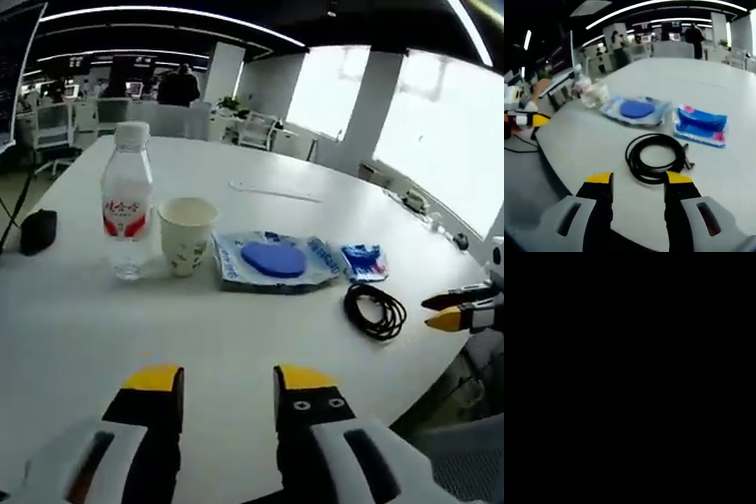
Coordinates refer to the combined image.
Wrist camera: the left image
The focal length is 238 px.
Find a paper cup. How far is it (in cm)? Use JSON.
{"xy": [187, 233], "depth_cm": 24.4}
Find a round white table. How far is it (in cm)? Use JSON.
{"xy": [65, 333], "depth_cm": 18.7}
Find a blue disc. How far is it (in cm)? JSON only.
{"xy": [273, 261], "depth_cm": 34.3}
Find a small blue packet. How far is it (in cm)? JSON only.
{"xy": [364, 262], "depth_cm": 40.7}
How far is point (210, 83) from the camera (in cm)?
463.1
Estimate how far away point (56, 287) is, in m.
0.224
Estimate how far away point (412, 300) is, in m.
0.376
